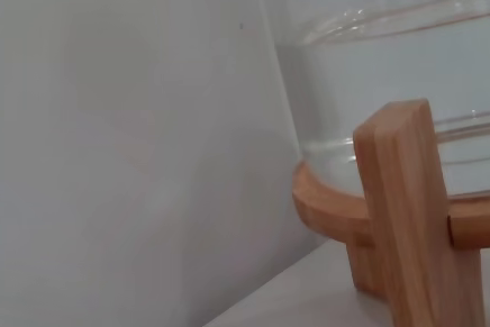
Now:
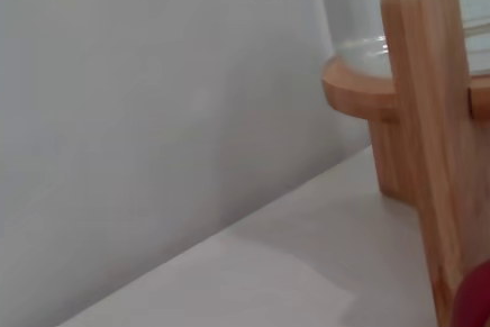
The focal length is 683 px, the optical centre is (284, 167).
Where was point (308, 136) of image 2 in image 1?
[278, 225]
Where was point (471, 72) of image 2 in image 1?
[450, 196]
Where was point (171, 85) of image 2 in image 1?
[133, 186]
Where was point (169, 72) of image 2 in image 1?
[130, 172]
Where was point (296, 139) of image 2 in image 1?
[265, 229]
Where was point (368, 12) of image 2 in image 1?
[338, 128]
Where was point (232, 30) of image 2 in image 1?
[196, 124]
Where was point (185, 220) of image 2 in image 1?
[150, 326]
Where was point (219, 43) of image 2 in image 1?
[183, 138]
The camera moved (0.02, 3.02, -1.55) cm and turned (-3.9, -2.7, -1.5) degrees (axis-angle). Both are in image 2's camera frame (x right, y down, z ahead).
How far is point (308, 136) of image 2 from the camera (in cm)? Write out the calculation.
Same point in image 1: (278, 225)
Lens distortion: small
Corrected for the turn = (278, 225) rotated by (3.9, 2.7, 1.5) degrees = (309, 179)
Parallax in y = 179 - 136 = 43 px
Pixels from centre = 179 - 167 = 12 px
Depth = (focal length × move down - pixels from centre × move ahead) / parallax = (683 × 3.02 - 12 × (-1.55)) / 43 = (2062.66 - (-18.6)) / 43 = 2081.26 / 43 = 48.4 cm
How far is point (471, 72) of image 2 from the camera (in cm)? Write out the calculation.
Same point in image 1: (450, 196)
Lens distortion: small
Corrected for the turn = (450, 196) rotated by (3.9, 2.7, 1.5) degrees = (484, 154)
Parallax in y = 154 - 72 = 82 px
Pixels from centre = 154 - 167 = -13 px
Depth = (focal length × move down - pixels from centre × move ahead) / parallax = (683 × 3.02 - (-13) × (-1.55)) / 82 = (2062.66 - 20.15) / 82 = 2042.51 / 82 = 24.9 cm
